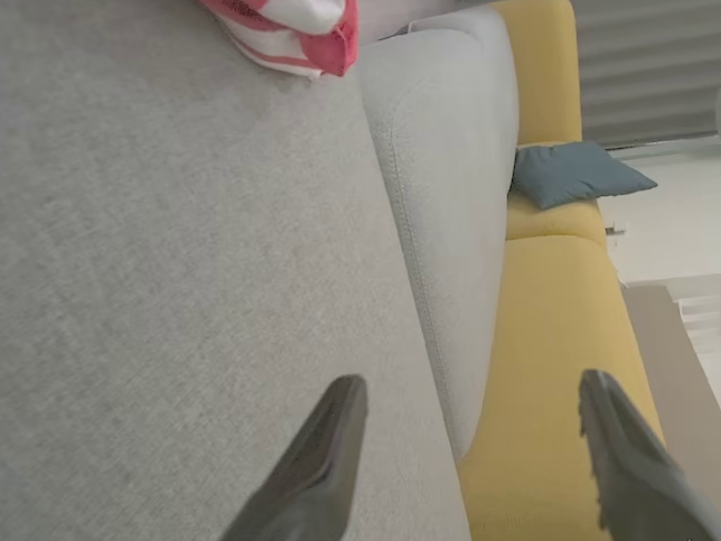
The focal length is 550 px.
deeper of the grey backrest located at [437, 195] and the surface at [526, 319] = surface at [526, 319]
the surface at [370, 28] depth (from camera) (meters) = 1.80
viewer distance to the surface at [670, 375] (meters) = 1.40
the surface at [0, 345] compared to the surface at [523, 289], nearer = surface at [0, 345]
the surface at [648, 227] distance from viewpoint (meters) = 2.34
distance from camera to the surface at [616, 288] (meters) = 1.43
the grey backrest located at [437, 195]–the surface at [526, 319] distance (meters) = 0.66
